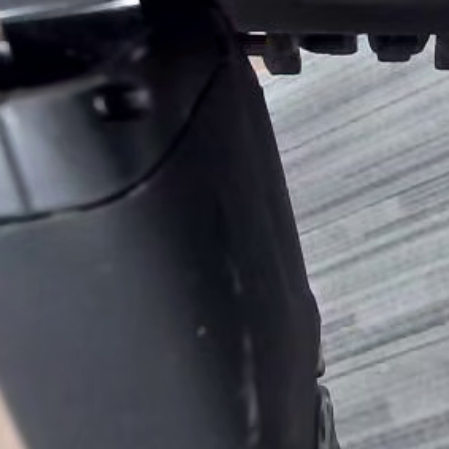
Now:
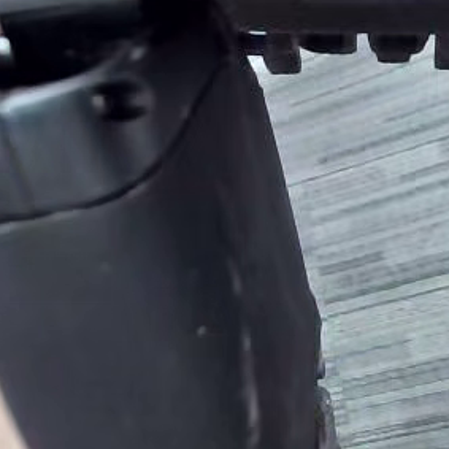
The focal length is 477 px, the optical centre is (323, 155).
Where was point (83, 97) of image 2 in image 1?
on the gripper
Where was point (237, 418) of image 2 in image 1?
on the gripper
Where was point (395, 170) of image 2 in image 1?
[359, 228]
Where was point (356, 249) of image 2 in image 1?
[328, 313]
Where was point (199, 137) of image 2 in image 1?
on the gripper
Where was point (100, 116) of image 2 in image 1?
on the gripper
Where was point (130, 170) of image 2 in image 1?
on the gripper
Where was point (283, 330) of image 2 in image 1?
on the gripper
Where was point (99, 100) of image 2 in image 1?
on the gripper
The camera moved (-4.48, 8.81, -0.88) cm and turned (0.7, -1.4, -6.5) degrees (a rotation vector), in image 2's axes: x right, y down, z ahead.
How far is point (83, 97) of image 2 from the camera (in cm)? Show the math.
Same point in image 1: it moves with the camera, so can't triangulate
Estimated depth ≈ 4.7 cm
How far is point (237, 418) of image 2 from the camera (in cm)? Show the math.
Same point in image 1: it moves with the camera, so can't triangulate
Estimated depth ≈ 6.6 cm
